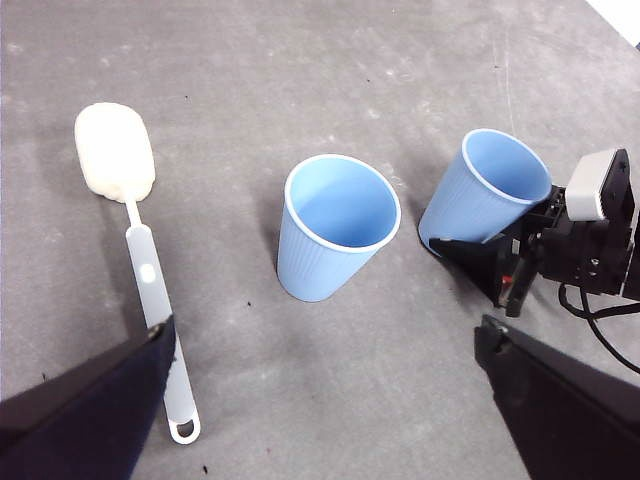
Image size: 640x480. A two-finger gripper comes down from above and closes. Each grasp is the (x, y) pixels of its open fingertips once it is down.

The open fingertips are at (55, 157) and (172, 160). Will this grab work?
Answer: Yes

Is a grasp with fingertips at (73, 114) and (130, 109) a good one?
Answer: No

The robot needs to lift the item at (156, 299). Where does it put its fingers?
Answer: [[114, 223], [153, 217]]

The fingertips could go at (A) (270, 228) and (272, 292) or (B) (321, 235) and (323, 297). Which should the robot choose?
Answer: B

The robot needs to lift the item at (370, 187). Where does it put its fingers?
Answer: [[272, 243], [392, 249]]

